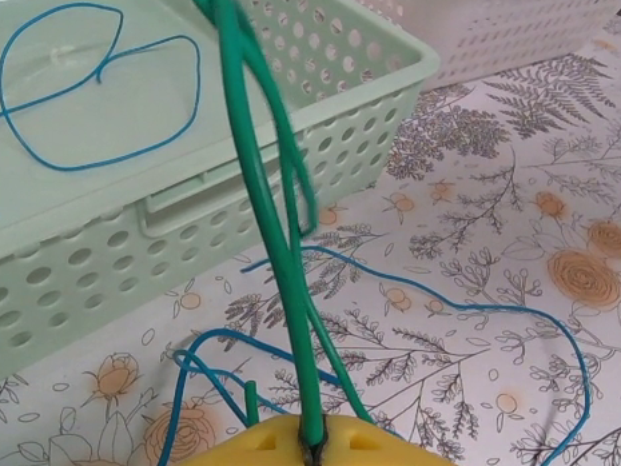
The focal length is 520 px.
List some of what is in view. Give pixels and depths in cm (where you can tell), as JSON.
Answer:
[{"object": "mint basket", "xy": [31, 281], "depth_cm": 17.5}, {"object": "green cable", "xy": [266, 200]}]

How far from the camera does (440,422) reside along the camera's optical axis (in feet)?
0.704

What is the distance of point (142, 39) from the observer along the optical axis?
385 millimetres

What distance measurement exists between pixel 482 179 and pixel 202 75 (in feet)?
0.657

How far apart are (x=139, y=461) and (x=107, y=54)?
276mm

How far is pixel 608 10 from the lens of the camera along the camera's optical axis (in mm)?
402

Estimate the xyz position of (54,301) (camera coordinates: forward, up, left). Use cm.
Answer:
(19.0, -2.5, 9.5)

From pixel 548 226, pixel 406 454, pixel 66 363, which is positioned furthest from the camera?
pixel 548 226

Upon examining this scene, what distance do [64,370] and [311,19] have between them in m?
0.227

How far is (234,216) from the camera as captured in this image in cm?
23.2

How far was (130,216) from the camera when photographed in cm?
18.7

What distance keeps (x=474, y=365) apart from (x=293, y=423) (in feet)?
0.561

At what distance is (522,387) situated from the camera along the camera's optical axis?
0.230 meters

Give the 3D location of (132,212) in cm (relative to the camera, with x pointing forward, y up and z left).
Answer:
(18.7, 0.7, 6.4)

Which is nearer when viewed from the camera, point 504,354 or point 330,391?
point 330,391

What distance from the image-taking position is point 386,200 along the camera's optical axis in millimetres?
303

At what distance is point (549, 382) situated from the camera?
0.234 meters
